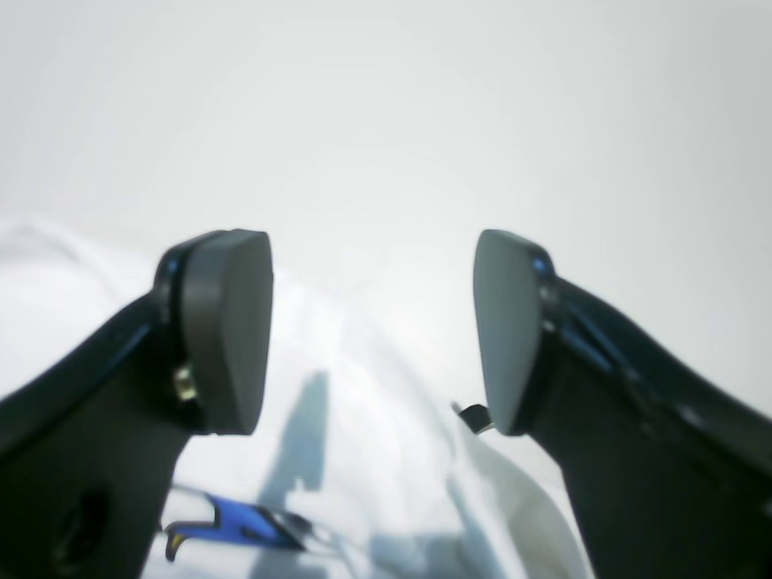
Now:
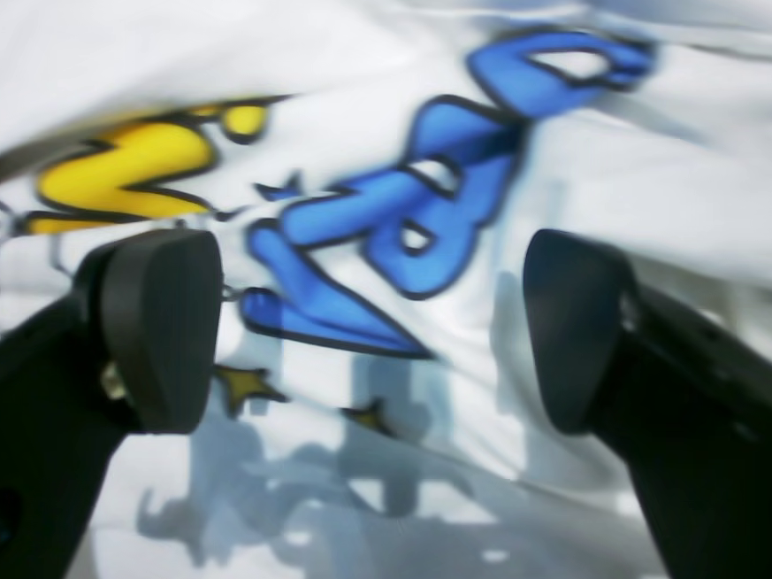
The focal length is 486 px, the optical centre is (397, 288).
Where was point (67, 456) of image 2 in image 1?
on the gripper
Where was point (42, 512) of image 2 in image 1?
on the gripper
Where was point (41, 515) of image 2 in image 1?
on the gripper
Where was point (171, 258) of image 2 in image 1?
on the gripper
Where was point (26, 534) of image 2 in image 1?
on the gripper
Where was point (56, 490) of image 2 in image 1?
on the gripper
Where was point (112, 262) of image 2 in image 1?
on the gripper
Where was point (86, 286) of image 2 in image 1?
on the gripper
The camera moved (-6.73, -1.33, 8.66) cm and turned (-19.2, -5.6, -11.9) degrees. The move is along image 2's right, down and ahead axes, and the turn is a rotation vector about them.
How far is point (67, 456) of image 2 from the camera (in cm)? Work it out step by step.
Same point in image 1: it moves with the camera, so can't triangulate
Estimated depth ≈ 8.2 cm
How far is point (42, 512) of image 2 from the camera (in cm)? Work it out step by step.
Same point in image 1: it moves with the camera, so can't triangulate
Estimated depth ≈ 7.6 cm
